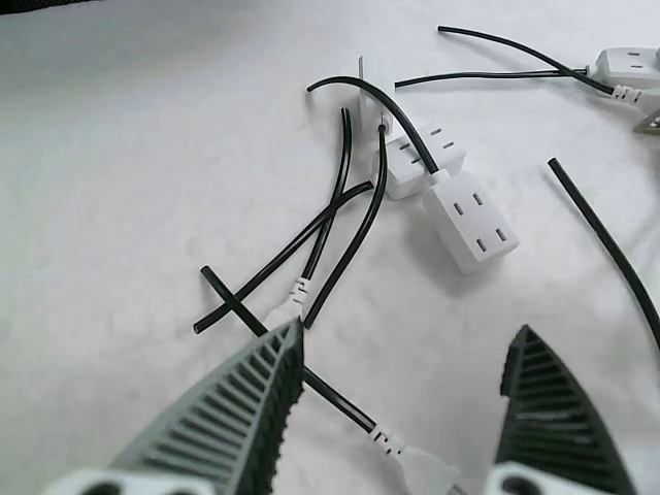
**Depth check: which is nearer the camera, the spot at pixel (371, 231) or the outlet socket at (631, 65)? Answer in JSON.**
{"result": "spot at pixel (371, 231)"}

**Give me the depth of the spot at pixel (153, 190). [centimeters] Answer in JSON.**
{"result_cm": 24.7}

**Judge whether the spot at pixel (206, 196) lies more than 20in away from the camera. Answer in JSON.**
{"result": false}

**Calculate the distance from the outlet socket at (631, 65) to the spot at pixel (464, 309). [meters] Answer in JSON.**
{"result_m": 0.180}

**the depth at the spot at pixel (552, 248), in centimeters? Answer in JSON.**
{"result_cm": 22.6}

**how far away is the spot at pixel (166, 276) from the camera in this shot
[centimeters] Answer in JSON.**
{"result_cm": 22.8}

